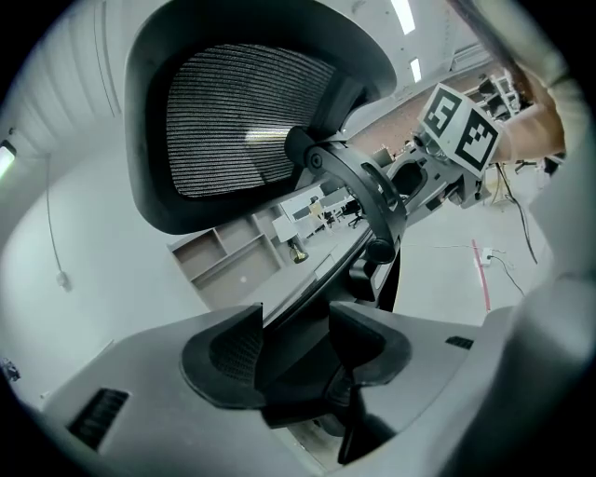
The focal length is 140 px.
Input: Tell me which of the surface at column 400, row 128 and the surface at column 251, row 244 sits nearer to the lens.
Output: Looking at the surface at column 400, row 128 and the surface at column 251, row 244, what sits nearer the lens is the surface at column 251, row 244.
Input: distance the surface at column 415, row 262 and the surface at column 182, row 310
Output: Measured in 3D, the distance from the surface at column 415, row 262 to the surface at column 182, row 310 is 2.17 m.
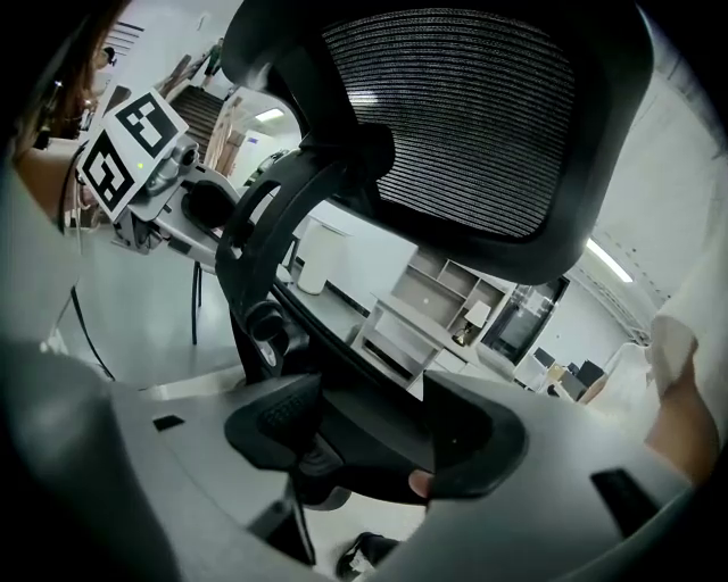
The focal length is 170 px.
Input: distance the surface at column 405, row 304 and the surface at column 360, row 347
Output: Measured in 3D, the distance from the surface at column 405, row 304 to the surface at column 360, row 347 is 0.63 m.
